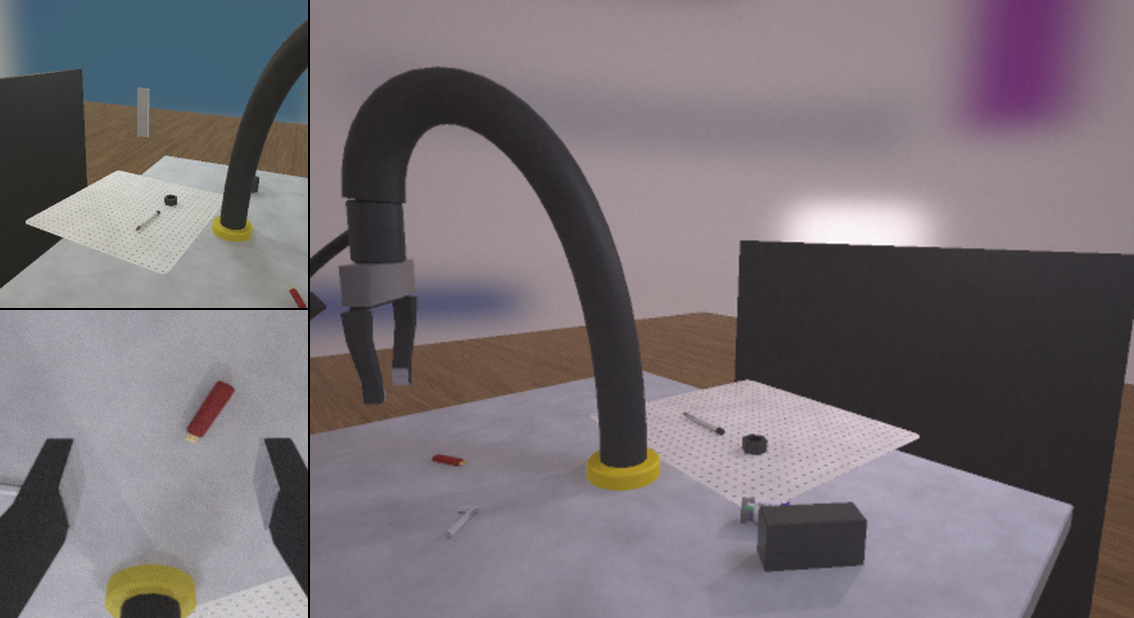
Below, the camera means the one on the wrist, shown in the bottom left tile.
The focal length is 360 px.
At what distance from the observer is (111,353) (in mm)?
200

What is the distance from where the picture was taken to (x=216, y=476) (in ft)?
0.878

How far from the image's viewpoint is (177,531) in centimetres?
31.3

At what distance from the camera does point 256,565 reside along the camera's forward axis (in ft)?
1.149

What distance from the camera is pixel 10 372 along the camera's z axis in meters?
0.209

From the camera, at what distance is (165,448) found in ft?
0.817

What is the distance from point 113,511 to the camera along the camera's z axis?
0.295 metres
